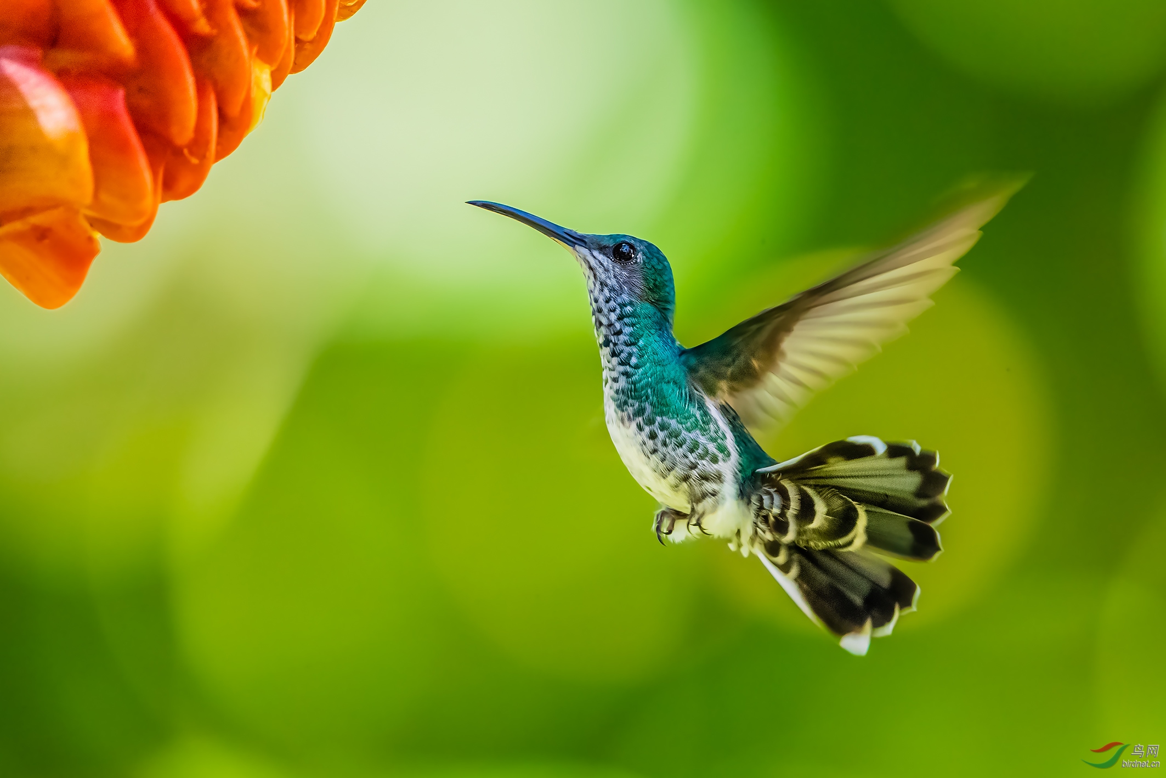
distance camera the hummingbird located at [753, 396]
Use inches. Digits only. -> 7.7
